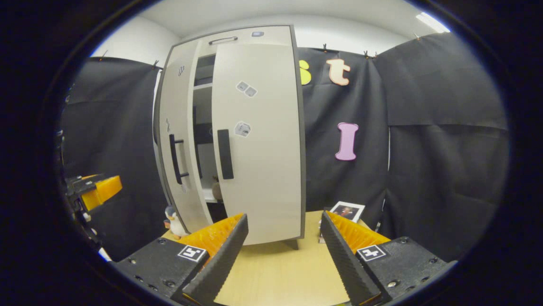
- From the camera, how far is the shoe located at x=217, y=190? Answer in cm. Answer in JSON.
- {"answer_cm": 47.4}
- How far is the shoe located at x=217, y=190 to point x=218, y=254? Answer in cm. Answer in JSON.
- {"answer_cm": 43.5}
- Give me the depth of point x=297, y=194. Answer in cm. Answer in JSON.
- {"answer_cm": 49.3}
- Which of point x=319, y=118 and point x=280, y=156 is the camera farther from? Answer in JSON.
- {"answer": "point x=319, y=118"}
- What's the distance from my viewpoint to point x=242, y=61? Answer in cm. Answer in JSON.
- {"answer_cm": 37.0}
- Point x=206, y=131 — depth? Answer in cm. Answer in JSON.
- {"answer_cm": 75.0}
